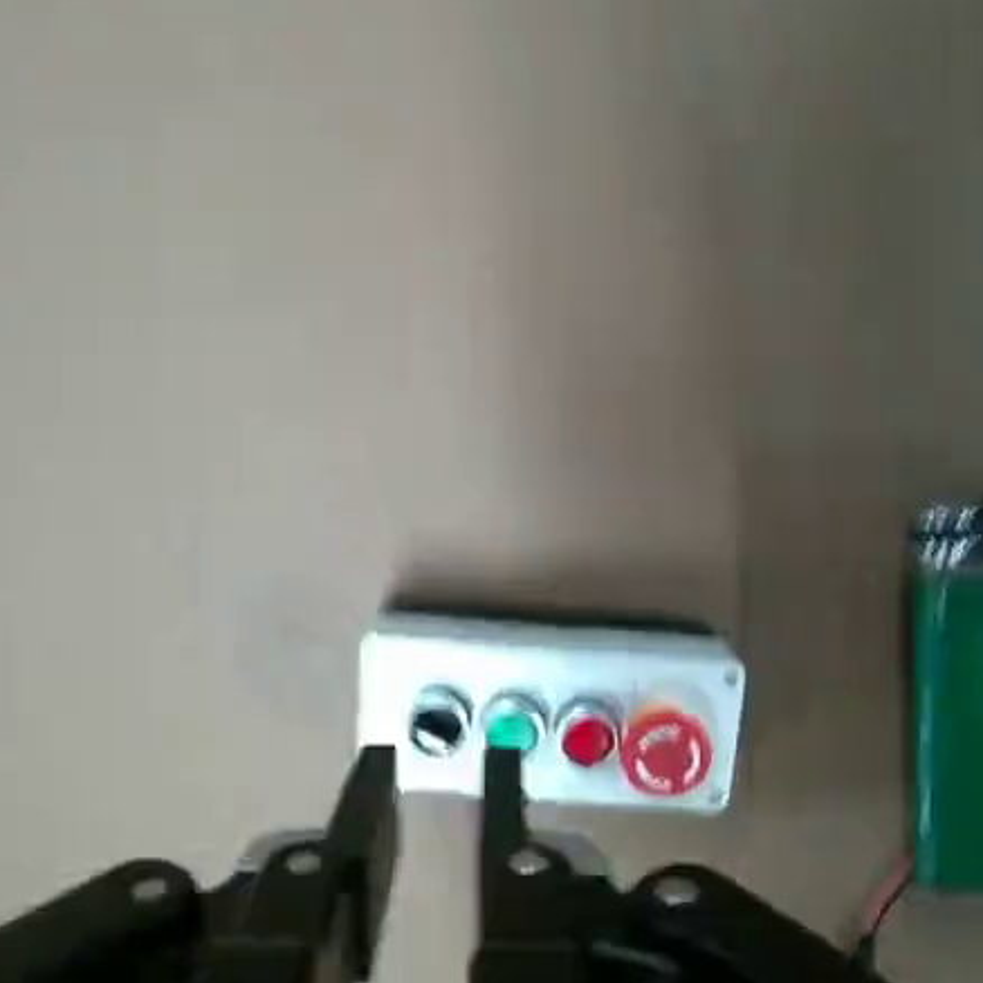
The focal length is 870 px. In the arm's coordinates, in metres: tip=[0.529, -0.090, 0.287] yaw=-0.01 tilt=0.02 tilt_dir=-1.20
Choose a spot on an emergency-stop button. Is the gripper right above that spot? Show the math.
Emergency-stop button: at (667, 750)
Spot straight below the gripper: (478, 529)
Error right in the picture ≈ 0.082 m
Error up in the picture ≈ -0.082 m
Picture right, in the arm's axes = (cos(yaw), sin(yaw)) = (cos(-0.01), sin(-0.01)) = (1.000, -0.010)
Picture up, in the arm's axes = (-sin(yaw), cos(yaw)) = (0.010, 1.000)
Move = error right × picture right + error up × picture up = 0.082 × (1.000, -0.010) + (-0.082) × (0.010, 1.000) = (0.081, -0.083) m
New position = tip + move = (0.529, -0.090) + (0.081, -0.083) = (0.610, -0.173) m
Distance to move = √(0.081² + (-0.083)²) = 0.116 m
Lined up (within 0.02 m)? 0.116 ≥ 0.02, so no
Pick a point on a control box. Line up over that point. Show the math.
Control box: at (622, 712)
Spot straight below the gripper: (478, 529)
Error right in the picture ≈ 0.065 m
Error up in the picture ≈ -0.071 m
Picture right, in the arm's axes = (cos(yaw), sin(yaw)) = (cos(-0.01), sin(-0.01)) = (1.000, -0.010)
Picture up, in the arm's axes = (-sin(yaw), cos(yaw)) = (0.010, 1.000)
Move = error right × picture right + error up × picture up = 0.065 × (1.000, -0.010) + (-0.071) × (0.010, 1.000) = (0.064, -0.072) m
New position = tip + move = (0.529, -0.090) + (0.064, -0.072) = (0.593, -0.162) m
Distance to move = √(0.064² + (-0.072)²) = 0.096 m
Already lined up (within 0.02 m)? 0.096 ≥ 0.02, so no
